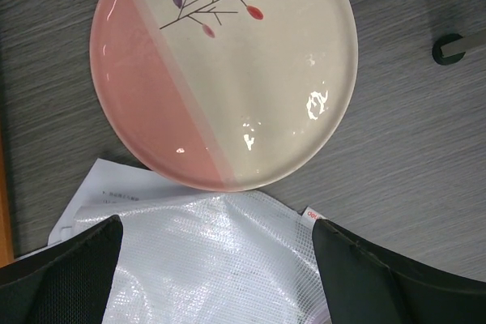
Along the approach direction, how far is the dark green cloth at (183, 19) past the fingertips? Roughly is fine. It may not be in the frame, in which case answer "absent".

absent

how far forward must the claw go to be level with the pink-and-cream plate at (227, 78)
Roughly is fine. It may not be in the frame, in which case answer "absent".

0.15 m

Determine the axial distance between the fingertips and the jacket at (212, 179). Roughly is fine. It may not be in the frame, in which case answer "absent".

absent

